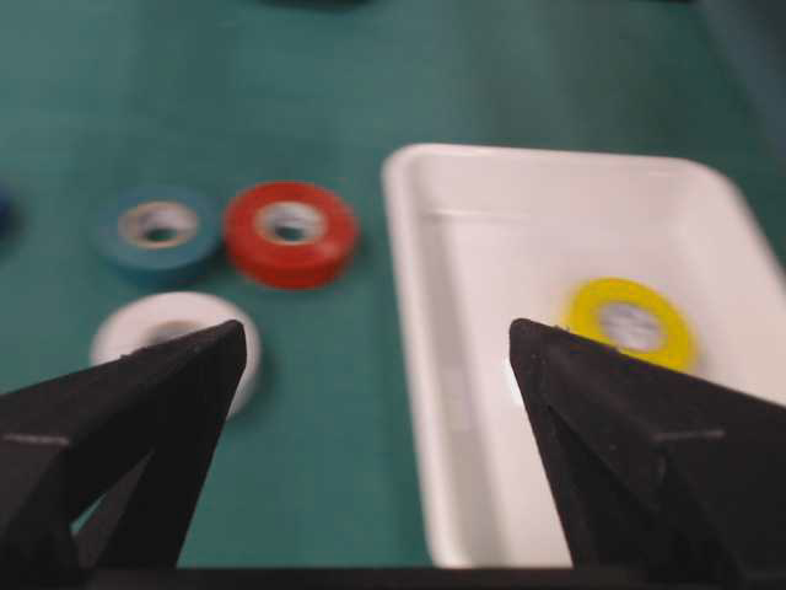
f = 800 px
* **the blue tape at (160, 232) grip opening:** 0.068 m
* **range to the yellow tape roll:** 0.450 m
